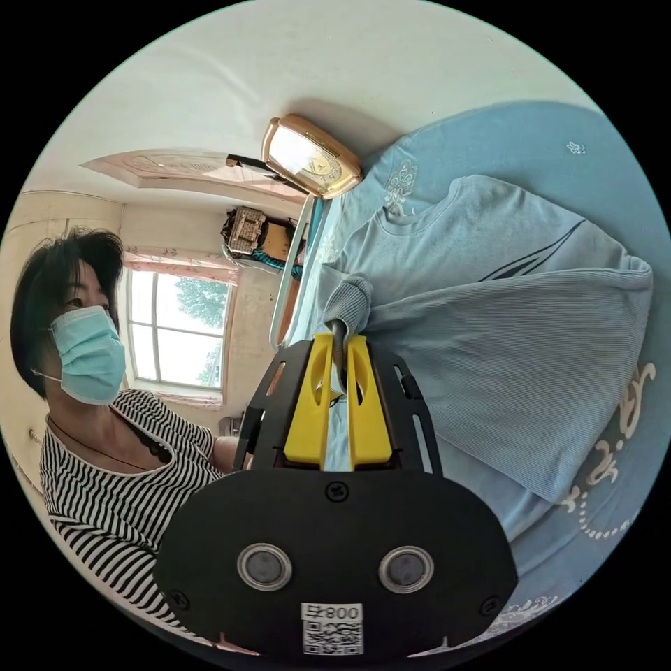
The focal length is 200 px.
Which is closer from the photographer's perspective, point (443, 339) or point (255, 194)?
point (443, 339)

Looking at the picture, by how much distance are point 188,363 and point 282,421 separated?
166.41 inches

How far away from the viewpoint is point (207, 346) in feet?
10.357

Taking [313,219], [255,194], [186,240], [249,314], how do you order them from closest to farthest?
[313,219], [255,194], [186,240], [249,314]

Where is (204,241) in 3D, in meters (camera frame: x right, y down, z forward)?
(-1.936, -1.439, 2.230)

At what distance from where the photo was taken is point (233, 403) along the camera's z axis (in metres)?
3.491

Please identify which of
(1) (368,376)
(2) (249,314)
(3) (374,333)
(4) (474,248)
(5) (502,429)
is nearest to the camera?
(1) (368,376)

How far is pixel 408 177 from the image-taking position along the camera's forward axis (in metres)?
0.327

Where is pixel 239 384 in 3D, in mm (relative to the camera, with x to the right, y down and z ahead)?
(-1886, 830, 3411)

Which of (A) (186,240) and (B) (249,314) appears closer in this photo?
(A) (186,240)

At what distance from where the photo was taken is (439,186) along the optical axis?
10.02 inches

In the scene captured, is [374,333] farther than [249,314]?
No

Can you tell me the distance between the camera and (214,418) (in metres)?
3.426

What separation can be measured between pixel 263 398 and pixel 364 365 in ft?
0.161

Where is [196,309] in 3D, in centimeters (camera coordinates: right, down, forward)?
(-241.8, -53.2, 281.7)

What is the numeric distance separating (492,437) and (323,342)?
0.214m

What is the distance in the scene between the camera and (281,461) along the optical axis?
0.058 meters

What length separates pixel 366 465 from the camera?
5.9 centimetres

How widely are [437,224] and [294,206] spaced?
1.898 m

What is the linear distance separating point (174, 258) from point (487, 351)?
11.246 ft

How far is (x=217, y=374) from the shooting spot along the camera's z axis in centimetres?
341.6

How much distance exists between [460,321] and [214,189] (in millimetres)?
2193

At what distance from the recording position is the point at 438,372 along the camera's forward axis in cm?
23.3
